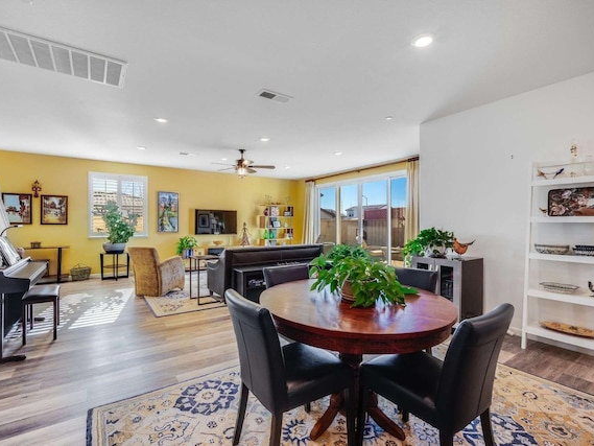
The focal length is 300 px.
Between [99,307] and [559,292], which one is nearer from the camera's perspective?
[559,292]

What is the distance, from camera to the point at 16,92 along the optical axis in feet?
10.2

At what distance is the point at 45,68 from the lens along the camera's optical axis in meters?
2.59

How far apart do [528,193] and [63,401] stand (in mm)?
4364

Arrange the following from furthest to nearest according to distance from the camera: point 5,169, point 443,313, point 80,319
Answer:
point 5,169
point 80,319
point 443,313

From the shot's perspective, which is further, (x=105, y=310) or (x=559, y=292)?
(x=105, y=310)

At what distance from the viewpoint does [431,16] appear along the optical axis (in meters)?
1.95

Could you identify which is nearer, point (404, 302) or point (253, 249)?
point (404, 302)

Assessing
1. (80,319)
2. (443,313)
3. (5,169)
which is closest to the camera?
(443,313)

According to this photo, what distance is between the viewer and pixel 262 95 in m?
3.22

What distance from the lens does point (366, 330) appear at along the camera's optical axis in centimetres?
141

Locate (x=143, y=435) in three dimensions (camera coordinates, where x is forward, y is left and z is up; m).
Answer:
(1.78, 0.91, -1.26)

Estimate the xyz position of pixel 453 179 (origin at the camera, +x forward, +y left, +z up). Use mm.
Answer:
(3857, -2006, 564)

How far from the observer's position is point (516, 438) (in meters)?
1.78

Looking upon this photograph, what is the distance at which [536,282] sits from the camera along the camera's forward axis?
10.4 ft

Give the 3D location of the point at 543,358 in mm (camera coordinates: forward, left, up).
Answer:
(2799, -2287, -1259)

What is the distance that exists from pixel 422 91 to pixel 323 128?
157 cm

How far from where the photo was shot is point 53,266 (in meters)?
6.13

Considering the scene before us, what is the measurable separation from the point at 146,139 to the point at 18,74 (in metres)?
2.15

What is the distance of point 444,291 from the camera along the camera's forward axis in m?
3.51

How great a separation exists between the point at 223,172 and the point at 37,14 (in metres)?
6.22

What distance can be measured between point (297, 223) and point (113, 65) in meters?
7.35

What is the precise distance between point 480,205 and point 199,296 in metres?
4.16
